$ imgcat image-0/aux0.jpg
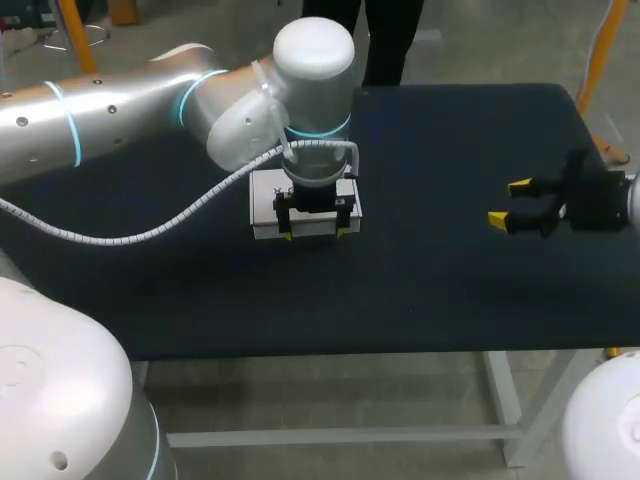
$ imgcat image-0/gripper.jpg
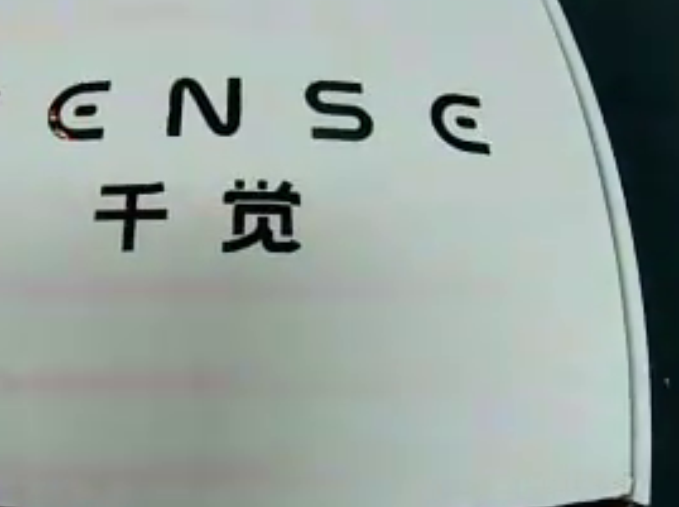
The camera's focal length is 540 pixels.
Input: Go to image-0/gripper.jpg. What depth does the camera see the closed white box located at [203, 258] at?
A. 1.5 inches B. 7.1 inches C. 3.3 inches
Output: C
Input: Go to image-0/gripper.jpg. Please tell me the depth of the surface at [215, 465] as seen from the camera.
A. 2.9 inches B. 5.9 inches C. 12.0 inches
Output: A
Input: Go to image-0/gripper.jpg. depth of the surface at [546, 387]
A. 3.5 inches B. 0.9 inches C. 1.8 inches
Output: A
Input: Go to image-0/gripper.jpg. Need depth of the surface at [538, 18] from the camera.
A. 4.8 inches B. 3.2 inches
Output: A
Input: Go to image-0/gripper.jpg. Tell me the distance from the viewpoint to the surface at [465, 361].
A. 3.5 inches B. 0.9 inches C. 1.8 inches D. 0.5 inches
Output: A
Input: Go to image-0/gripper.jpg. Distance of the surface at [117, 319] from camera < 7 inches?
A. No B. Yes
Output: B
